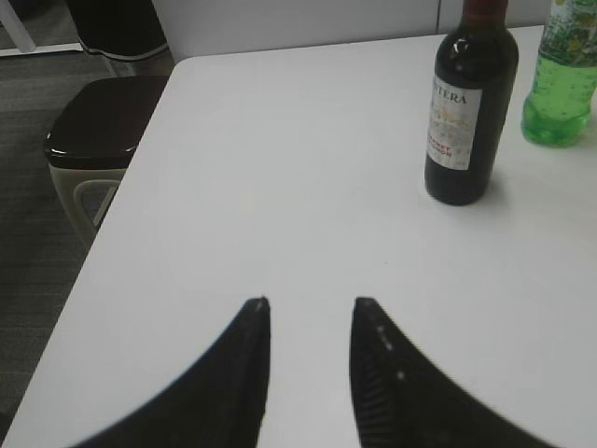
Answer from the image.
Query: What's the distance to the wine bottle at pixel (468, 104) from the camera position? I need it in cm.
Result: 37.2
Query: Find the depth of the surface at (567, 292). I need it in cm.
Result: 38.5
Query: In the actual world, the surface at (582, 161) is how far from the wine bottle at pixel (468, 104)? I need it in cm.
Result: 19.5
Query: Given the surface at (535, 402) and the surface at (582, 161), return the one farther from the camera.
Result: surface at (582, 161)
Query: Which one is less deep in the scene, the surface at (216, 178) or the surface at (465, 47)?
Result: surface at (465, 47)
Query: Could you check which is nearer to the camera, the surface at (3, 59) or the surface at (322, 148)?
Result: surface at (322, 148)
